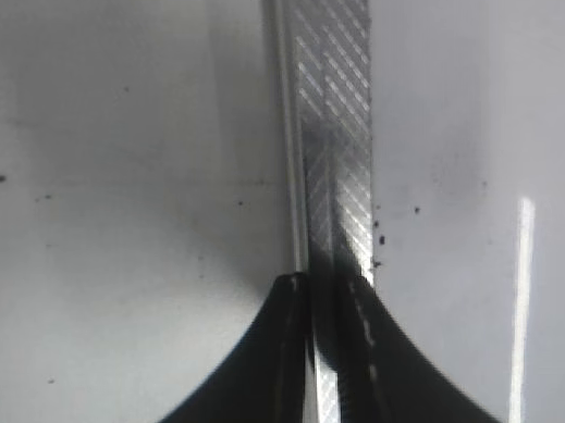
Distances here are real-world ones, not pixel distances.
(1) Straight-line distance, point (39, 339) to point (499, 286)?
Solution: 0.110 m
(2) Estimate the real-world distance between point (87, 219) and point (477, 381).
Solution: 0.109 m
(3) checking depth order, point (249, 407) or point (477, 381) nearer the camera?
Solution: point (249, 407)
